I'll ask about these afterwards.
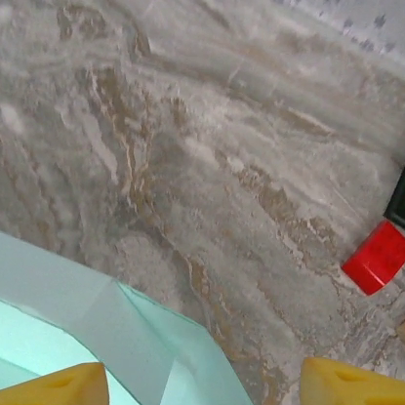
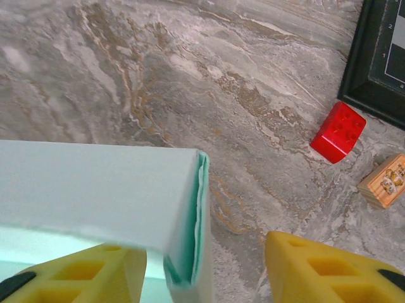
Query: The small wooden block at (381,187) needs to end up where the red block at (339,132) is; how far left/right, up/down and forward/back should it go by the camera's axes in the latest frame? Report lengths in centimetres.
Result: 4.2cm to the left; 5.4cm up; 0.1cm forward
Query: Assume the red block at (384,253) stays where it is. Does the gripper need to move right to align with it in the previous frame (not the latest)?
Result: Yes
